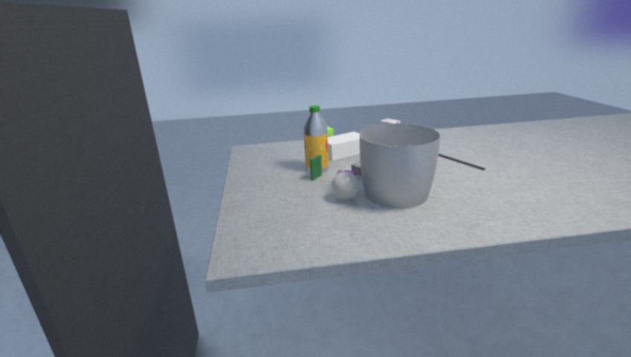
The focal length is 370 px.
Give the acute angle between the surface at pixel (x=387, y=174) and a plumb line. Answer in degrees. approximately 4 degrees
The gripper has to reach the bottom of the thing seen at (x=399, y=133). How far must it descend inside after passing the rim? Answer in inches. approximately 5.9 inches
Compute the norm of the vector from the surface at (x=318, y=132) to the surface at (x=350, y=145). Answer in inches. approximately 7.3 inches
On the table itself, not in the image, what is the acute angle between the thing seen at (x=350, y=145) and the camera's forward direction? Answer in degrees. approximately 61 degrees
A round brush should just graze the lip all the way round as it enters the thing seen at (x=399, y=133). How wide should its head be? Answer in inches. approximately 7.1 inches
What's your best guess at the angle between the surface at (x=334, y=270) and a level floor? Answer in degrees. approximately 90 degrees
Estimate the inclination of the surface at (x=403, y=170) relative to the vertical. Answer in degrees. approximately 3 degrees
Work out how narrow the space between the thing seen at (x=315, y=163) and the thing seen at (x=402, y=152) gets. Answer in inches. approximately 5.5 inches
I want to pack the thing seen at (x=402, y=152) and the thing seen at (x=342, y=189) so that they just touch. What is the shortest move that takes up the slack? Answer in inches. approximately 0.5 inches
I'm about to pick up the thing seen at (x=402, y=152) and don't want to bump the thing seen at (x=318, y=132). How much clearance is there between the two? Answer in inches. approximately 5.6 inches
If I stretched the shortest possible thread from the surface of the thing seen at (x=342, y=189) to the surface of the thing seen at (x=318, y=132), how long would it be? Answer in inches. approximately 5.5 inches
